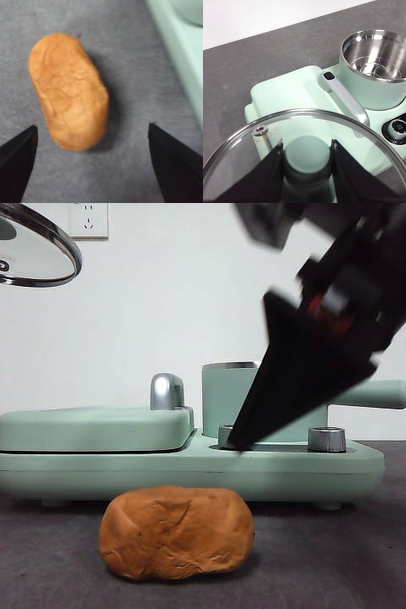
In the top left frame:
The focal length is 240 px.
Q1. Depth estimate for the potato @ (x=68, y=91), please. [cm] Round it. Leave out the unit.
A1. 17

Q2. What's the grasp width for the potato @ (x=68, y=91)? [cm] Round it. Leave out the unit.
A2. 5

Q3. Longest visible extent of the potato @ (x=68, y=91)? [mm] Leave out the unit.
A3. 90

